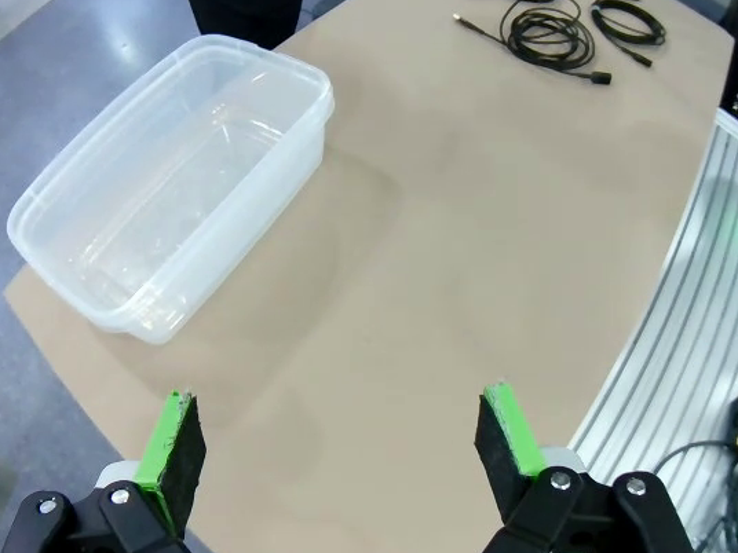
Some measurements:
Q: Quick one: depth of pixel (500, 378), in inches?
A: 17.9 inches
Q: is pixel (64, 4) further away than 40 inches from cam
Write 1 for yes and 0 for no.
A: 1
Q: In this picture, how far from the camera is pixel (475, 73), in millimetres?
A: 642 millimetres
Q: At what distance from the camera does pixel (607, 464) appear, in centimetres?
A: 54.9 centimetres
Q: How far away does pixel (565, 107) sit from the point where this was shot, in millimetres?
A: 615 millimetres
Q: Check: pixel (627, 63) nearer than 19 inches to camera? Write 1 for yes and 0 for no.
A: 0
